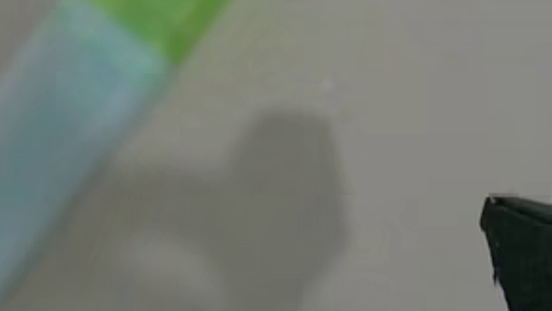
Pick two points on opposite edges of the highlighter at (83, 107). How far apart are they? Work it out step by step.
True size ≈ 2.6 cm
Edge pixels: (16, 57), (124, 138)
Apparent size = √((124 − 16)² + (138 − 57)²) = 135 px
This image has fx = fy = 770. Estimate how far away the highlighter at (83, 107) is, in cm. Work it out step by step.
Depth = focal length × true size / apparent size = 770 × 2.6 / 135 = 14.8 cm
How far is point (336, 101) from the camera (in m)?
0.142
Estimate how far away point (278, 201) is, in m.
0.141
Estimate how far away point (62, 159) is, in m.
0.144
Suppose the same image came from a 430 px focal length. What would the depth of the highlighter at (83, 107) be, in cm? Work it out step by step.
Depth = focal length × true size / apparent size = 430 × 2.6 / 135 = 8.3 cm
